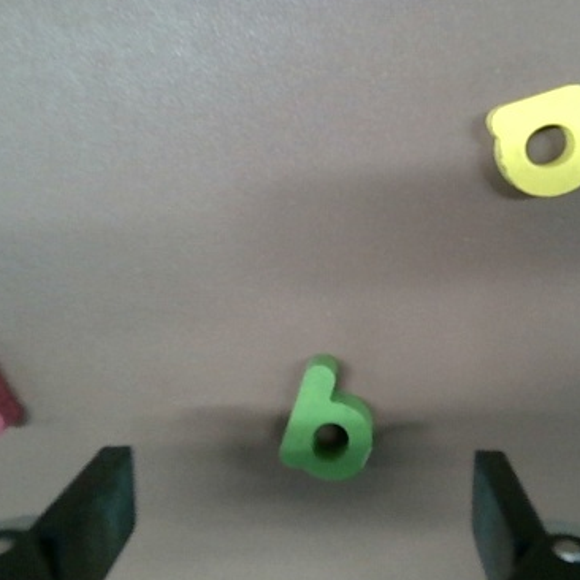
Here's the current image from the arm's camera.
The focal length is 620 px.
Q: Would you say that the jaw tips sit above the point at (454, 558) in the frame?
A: Yes.
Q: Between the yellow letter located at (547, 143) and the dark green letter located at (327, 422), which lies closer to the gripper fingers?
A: The dark green letter is the closer one.
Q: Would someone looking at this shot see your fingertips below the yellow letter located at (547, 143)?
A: Yes.
